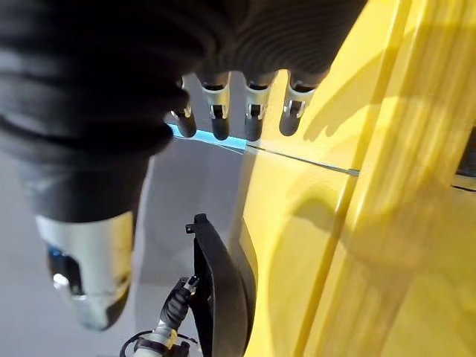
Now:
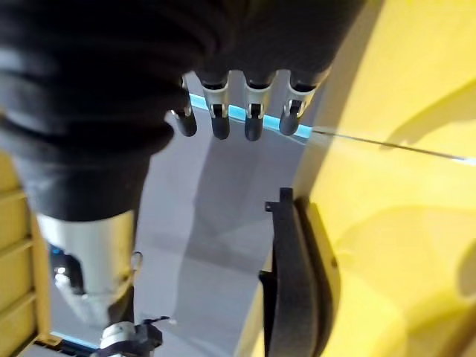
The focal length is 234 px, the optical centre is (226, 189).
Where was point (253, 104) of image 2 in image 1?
on the gripper
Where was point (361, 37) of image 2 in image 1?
hidden
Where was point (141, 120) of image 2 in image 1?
on the gripper
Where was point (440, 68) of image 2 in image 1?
hidden
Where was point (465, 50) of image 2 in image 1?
hidden
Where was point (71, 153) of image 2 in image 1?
on the gripper
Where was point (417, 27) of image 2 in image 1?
hidden
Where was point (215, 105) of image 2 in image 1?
on the gripper
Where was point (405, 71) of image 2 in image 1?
hidden
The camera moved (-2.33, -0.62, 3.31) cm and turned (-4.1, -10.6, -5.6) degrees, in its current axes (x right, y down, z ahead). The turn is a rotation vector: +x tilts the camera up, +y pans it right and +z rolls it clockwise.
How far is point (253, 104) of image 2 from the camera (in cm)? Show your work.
Match in image 1: it moves with the camera, so can't triangulate
Depth ≈ 15.2 cm
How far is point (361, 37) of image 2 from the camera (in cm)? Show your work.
Match in image 1: hidden, so can't triangulate
Depth ≈ 36.5 cm
